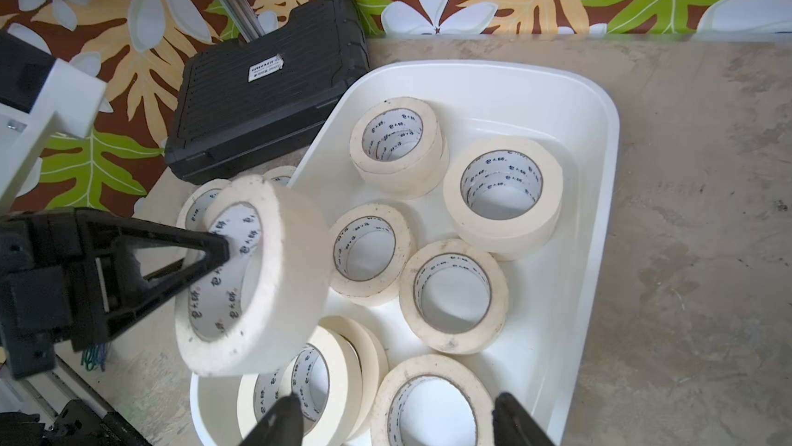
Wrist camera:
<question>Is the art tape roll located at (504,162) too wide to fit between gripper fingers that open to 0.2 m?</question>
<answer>No.</answer>
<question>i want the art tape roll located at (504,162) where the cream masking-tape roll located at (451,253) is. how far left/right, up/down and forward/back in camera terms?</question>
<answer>0.061 m left, 0.095 m down, 0.009 m back.</answer>
